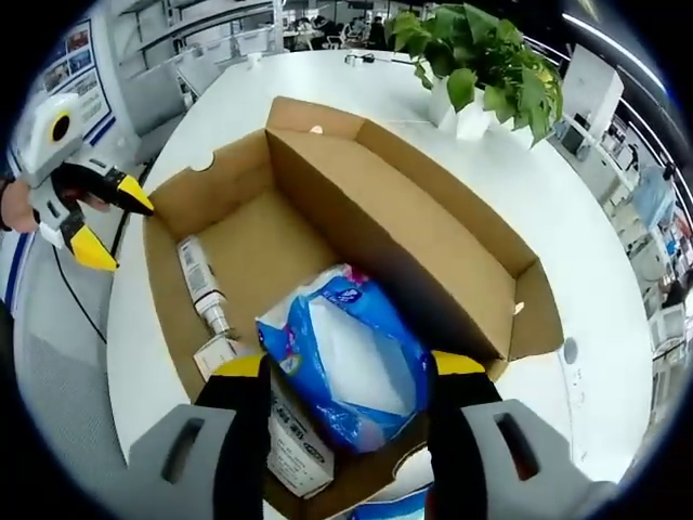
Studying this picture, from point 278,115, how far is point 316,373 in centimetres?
24.5

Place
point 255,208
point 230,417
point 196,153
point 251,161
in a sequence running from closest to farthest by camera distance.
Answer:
1. point 230,417
2. point 251,161
3. point 255,208
4. point 196,153

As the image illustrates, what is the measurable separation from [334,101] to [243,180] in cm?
35.9

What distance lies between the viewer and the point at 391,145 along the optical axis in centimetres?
27.7

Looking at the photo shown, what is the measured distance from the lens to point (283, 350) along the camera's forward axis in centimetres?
14.2

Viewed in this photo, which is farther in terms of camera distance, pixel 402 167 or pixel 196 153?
pixel 196 153

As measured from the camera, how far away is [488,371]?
10.1cm

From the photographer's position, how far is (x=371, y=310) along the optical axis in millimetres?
146

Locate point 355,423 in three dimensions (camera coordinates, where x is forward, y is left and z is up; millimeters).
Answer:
(111, -5, -101)

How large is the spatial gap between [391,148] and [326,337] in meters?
0.251

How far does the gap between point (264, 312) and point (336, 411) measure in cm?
11.5

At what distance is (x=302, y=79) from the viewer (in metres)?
0.557

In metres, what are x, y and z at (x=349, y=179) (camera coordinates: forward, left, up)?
(0.179, -0.001, 0.063)

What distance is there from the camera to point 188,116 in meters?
0.454

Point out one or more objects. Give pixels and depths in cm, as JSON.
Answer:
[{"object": "soft blue pack", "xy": [343, 358], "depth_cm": 13.1}]

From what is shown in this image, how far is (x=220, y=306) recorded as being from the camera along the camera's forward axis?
0.175 metres

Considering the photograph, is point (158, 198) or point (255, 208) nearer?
point (158, 198)

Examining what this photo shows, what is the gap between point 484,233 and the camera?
22.3 centimetres
